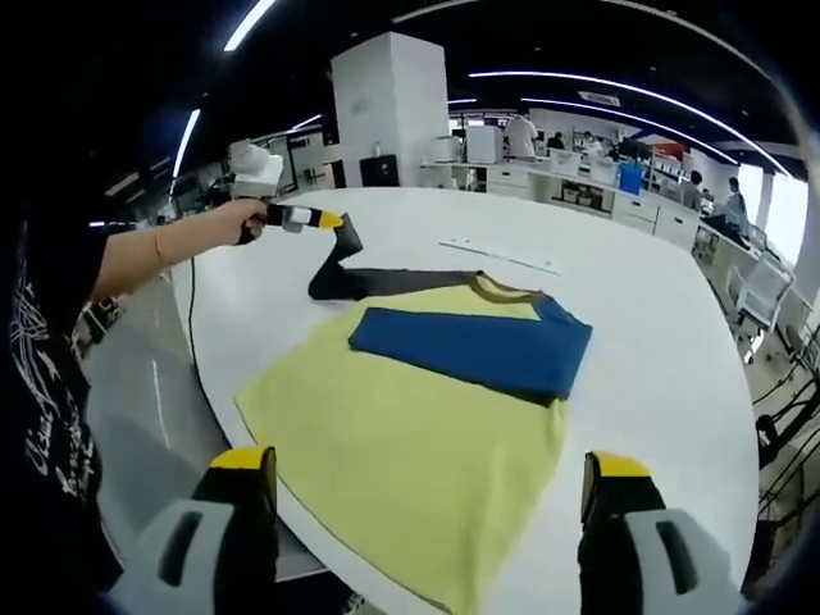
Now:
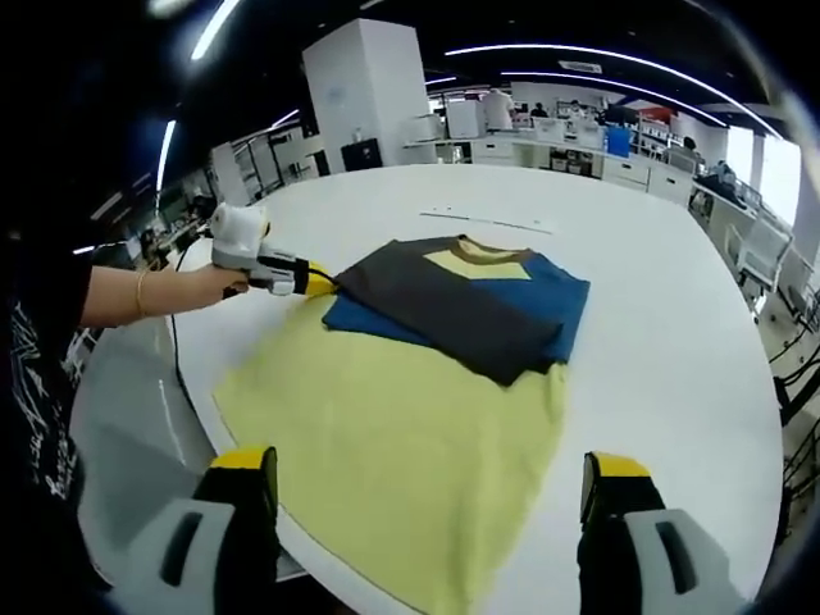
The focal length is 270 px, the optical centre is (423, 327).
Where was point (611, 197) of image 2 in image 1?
[620, 240]
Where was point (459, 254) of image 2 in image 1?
[476, 290]
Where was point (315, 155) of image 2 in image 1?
[333, 164]
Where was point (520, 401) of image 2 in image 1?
[524, 429]
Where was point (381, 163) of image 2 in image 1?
[397, 180]
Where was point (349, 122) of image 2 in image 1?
[370, 135]
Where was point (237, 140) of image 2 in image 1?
[257, 138]
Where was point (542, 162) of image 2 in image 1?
[554, 192]
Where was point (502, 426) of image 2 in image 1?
[509, 449]
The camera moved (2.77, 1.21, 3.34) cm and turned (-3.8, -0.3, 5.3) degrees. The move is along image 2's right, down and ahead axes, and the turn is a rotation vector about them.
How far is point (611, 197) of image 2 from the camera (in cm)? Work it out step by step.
Same point in image 1: (620, 240)
Lens distortion: too large to triangulate
Depth by eye ~ 57.9 cm
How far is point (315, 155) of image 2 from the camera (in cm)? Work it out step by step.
Same point in image 1: (333, 164)
Lens distortion: too large to triangulate
Depth by eye ~ 275.0 cm
